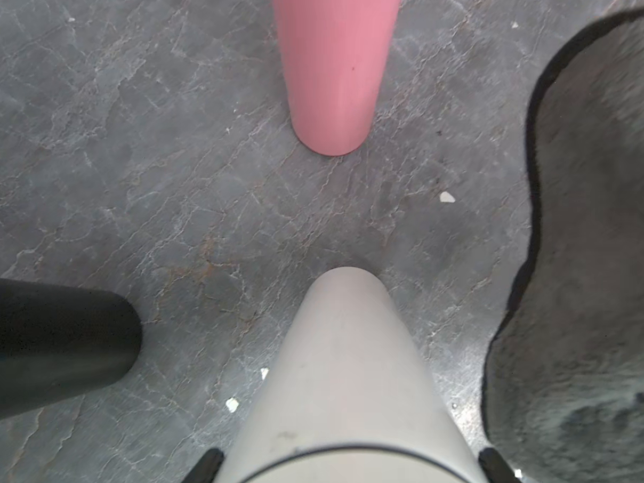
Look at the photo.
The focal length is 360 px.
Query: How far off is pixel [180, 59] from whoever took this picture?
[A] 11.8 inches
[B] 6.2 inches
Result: A
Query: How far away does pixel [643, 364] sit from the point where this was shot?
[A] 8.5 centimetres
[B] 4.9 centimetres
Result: A
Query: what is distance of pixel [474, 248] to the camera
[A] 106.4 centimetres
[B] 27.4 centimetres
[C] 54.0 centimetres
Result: B
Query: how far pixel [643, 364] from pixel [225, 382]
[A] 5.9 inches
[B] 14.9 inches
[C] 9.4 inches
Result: C
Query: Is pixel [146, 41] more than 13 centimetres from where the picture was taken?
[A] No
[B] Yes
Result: B
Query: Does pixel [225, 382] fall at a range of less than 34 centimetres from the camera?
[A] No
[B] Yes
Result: B
